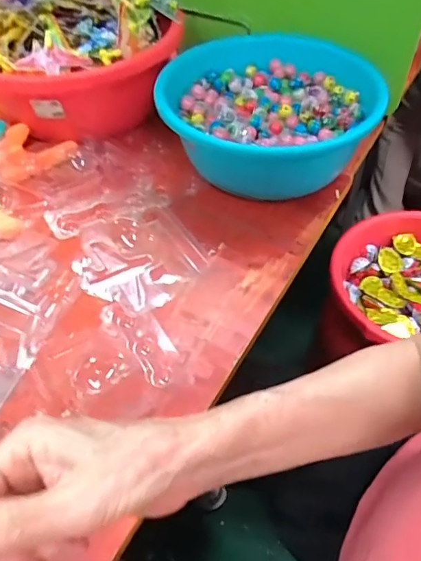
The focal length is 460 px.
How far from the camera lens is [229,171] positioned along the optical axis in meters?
0.545

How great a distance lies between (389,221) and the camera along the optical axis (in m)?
0.851

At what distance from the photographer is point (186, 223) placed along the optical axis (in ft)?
1.873

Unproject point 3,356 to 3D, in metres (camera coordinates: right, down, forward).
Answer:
(-0.191, 0.073, 0.443)

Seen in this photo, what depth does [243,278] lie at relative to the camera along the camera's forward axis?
1.721 ft

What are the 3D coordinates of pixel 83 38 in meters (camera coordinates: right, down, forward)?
(-0.162, -0.312, 0.653)

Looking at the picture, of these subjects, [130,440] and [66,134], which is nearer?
[130,440]

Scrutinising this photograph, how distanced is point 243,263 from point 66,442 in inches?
13.53

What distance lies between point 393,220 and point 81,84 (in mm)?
569

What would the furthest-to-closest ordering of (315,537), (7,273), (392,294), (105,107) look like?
(392,294) → (105,107) → (7,273) → (315,537)

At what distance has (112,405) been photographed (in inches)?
16.30

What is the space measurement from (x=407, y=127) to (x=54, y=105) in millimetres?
920

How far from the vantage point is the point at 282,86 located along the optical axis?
0.646 m

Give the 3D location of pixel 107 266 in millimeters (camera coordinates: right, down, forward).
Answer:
(-108, -13, 504)

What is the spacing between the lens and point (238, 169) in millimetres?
534

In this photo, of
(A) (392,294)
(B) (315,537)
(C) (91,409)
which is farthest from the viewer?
(A) (392,294)

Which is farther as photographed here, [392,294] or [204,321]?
[392,294]

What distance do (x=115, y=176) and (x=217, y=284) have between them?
0.635 feet

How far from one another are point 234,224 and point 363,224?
1.243ft

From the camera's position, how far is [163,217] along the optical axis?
1.851ft

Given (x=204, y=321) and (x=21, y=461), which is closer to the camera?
(x=21, y=461)

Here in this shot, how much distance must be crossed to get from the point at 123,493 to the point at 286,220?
420 millimetres

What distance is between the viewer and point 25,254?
1.819ft
